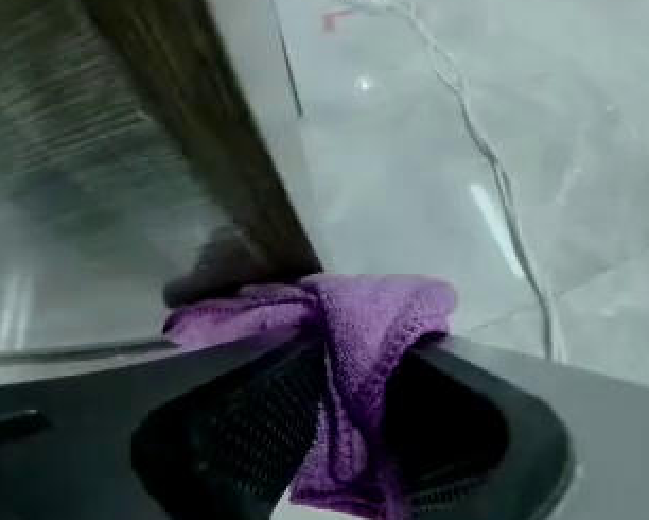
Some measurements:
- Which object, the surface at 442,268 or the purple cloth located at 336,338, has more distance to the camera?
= surface at 442,268
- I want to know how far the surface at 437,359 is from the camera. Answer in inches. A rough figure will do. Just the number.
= 4
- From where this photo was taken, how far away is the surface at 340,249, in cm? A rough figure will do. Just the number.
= 45
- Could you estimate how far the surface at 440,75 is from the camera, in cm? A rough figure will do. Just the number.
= 54
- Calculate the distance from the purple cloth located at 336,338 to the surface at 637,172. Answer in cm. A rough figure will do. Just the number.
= 61
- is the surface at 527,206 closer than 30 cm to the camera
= no
